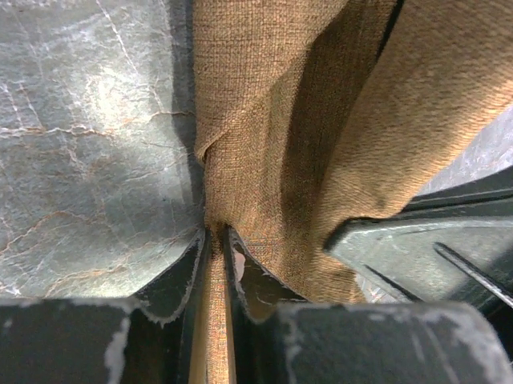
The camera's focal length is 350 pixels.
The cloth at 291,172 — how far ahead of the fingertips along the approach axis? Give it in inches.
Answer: The axial distance from the jaws to the cloth at 291,172 is 0.8in.
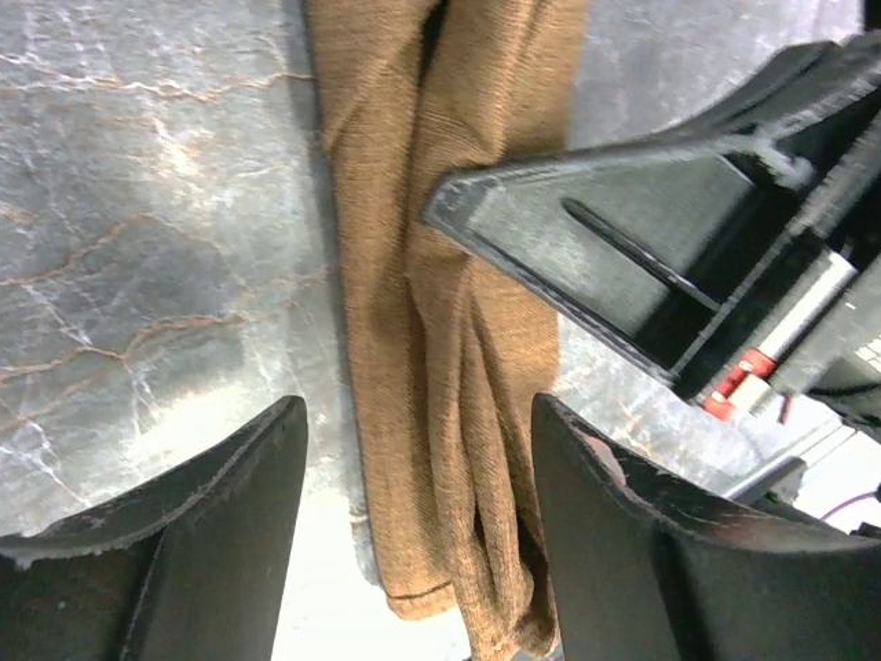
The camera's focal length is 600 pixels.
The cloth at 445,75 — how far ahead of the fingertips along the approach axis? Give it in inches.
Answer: The axial distance from the jaws to the cloth at 445,75 is 2.4in.
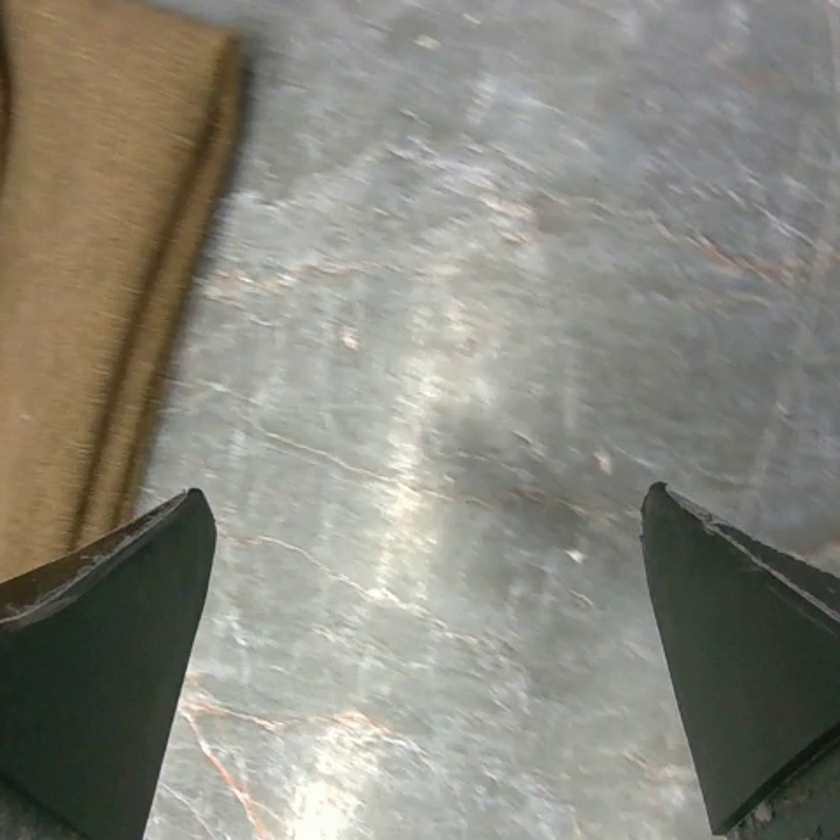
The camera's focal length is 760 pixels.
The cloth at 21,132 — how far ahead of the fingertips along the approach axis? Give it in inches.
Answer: The axial distance from the jaws to the cloth at 21,132 is 5.0in.
